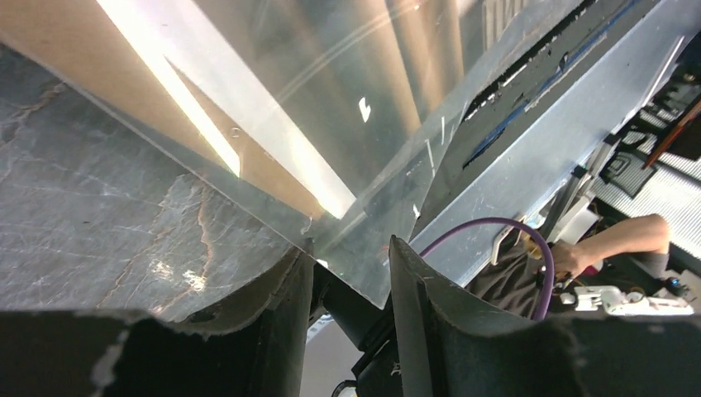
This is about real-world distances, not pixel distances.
(1) How much is the distance from point (291, 339) to point (281, 69)?
Solution: 0.096 meters
(2) How much is the distance from point (288, 274) to point (425, 104)?
Solution: 0.162 meters
(3) How much is the distance from point (517, 150) to point (612, 84)?
Solution: 0.270 meters
(4) please estimate depth for point (425, 104)
Solution: 0.226 meters
